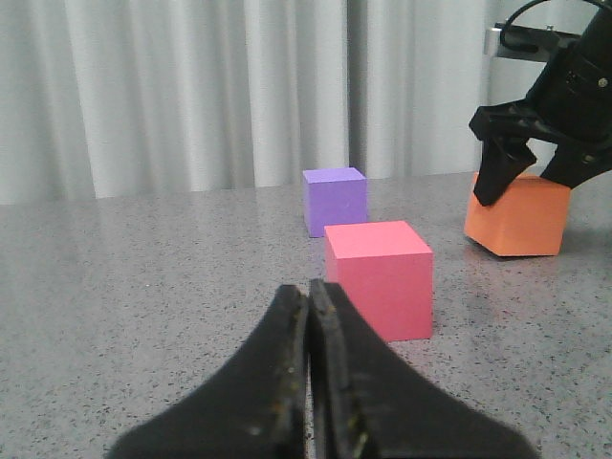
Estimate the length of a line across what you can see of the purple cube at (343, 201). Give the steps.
True size ≈ 6.4 cm
Opposite edges: (304, 203), (365, 200)
Apparent size = √((365 - 304)² + (203 - 200)²) = 61 px
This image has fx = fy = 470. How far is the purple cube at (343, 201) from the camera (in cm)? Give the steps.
Distance from the camera = focal length · true size / apparent size = 470 · 6.4 / 61 = 49.3 cm
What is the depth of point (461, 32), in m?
0.694
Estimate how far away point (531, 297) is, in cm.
35.0
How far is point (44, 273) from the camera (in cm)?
43.3
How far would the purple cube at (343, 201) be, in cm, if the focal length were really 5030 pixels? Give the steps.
Distance from the camera = focal length · true size / apparent size = 5030 · 6.4 / 61 = 527.7 cm
